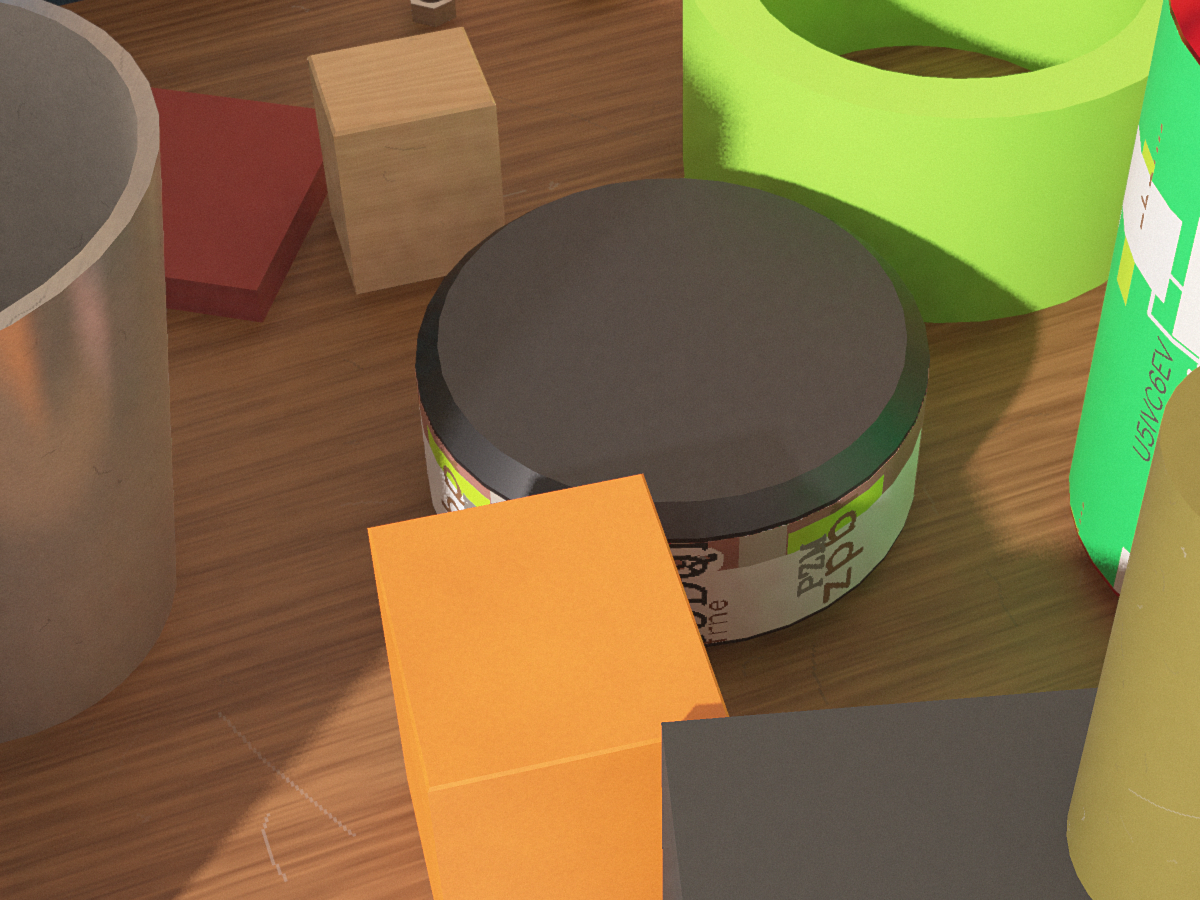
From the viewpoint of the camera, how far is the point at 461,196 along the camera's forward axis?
1.313 ft

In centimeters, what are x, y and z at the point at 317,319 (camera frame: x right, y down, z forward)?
(-5.4, -2.5, 40.7)

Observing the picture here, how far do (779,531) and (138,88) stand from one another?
116 millimetres

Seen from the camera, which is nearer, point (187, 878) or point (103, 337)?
point (103, 337)

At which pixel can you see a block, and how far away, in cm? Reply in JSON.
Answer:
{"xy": [408, 155], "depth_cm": 39.0}

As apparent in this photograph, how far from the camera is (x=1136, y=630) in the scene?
21.2 centimetres

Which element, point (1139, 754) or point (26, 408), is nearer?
point (1139, 754)

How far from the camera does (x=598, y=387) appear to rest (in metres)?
0.342

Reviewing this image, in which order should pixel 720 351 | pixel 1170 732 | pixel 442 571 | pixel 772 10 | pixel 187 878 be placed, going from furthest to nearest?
pixel 772 10
pixel 720 351
pixel 187 878
pixel 442 571
pixel 1170 732

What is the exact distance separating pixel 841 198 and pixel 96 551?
0.149m

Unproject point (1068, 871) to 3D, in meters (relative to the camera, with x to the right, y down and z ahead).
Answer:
(0.054, 0.048, 0.244)

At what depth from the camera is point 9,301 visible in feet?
1.169

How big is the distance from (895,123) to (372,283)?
0.105 metres

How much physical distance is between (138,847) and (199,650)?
0.038 metres

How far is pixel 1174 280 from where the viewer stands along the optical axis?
30.3 centimetres

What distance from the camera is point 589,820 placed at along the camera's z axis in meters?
0.273

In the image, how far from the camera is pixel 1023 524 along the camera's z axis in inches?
14.43

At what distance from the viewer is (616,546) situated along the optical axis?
286 millimetres
